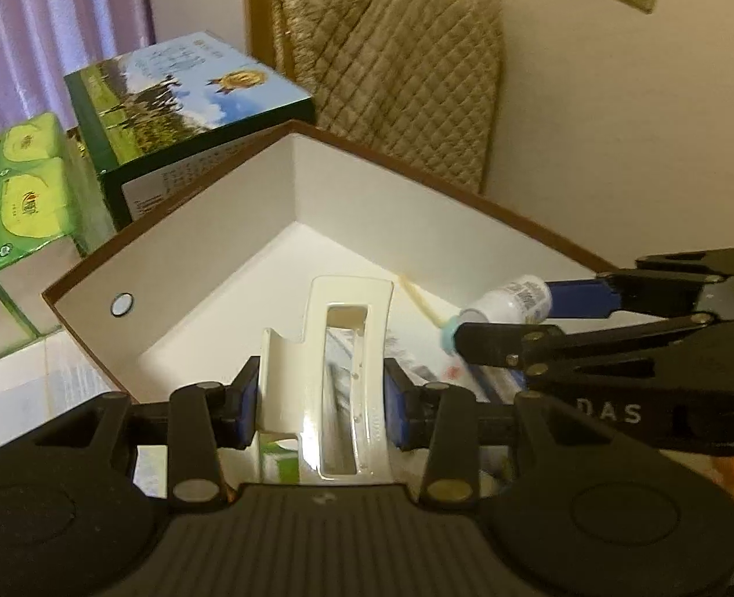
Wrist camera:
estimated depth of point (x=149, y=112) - 32 centimetres.
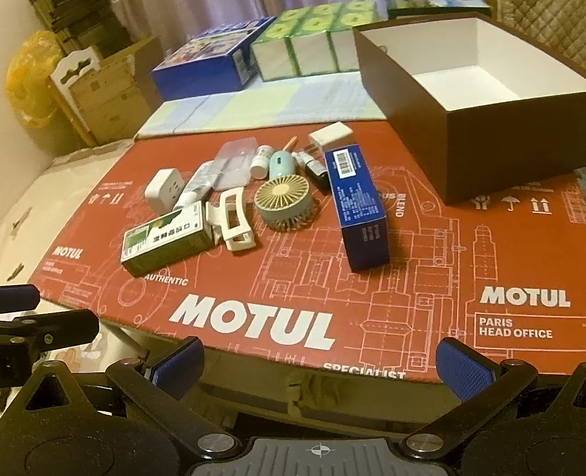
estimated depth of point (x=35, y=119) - 133 centimetres.
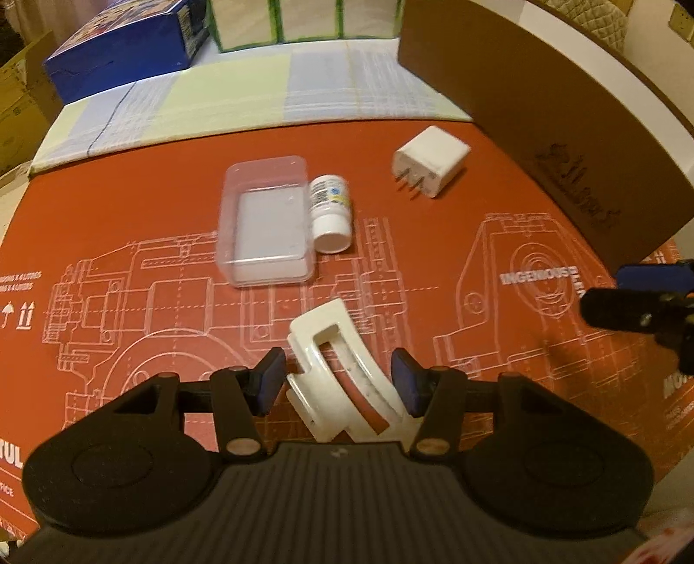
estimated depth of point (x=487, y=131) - 27 centimetres.
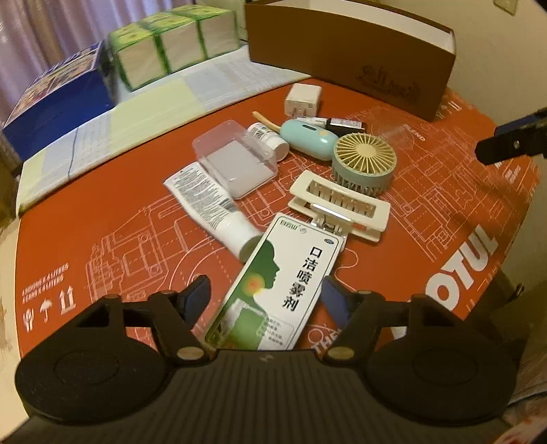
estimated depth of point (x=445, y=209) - 23 centimetres.
